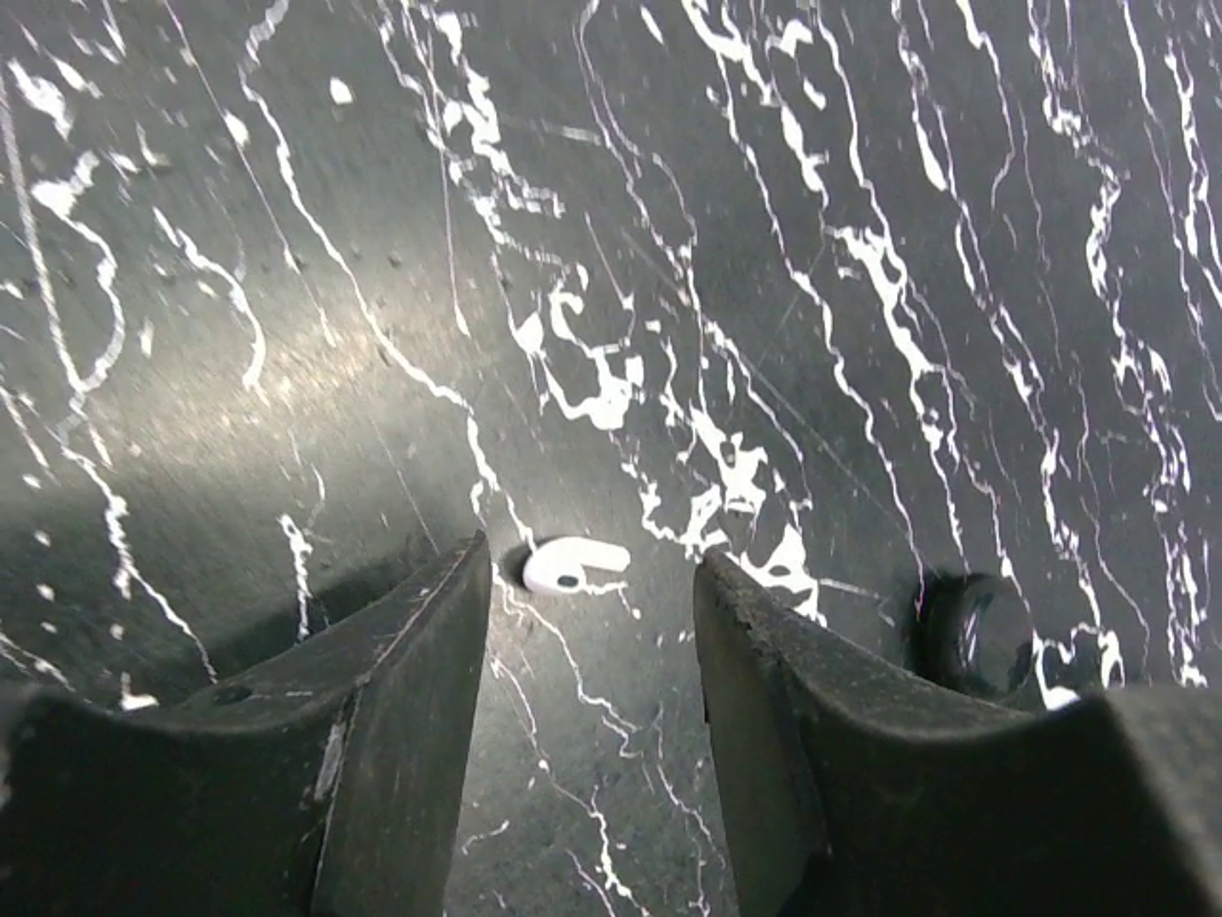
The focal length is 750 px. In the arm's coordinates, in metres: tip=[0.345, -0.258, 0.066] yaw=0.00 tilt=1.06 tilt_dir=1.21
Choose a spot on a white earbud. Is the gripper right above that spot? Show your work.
White earbud: at (554, 572)
Spot straight below the gripper: (486, 550)
Error right in the picture ≈ 0.018 m
Error up in the picture ≈ -0.006 m
Picture right, in the arm's axes = (cos(yaw), sin(yaw)) = (cos(0.00), sin(0.00)) = (1.000, 0.000)
Picture up, in the arm's axes = (-sin(yaw), cos(yaw)) = (0.000, 1.000)
Move = error right × picture right + error up × picture up = 0.018 × (1.000, 0.000) + (-0.006) × (0.000, 1.000) = (0.018, -0.006) m
Goal = tip + move = (0.345, -0.258) + (0.018, -0.006) = (0.363, -0.264) m
Distance to move = √(0.018² + (-0.006)²) = 0.019 m
Lined up (within 0.02 m)? 0.019 < 0.02, so yes
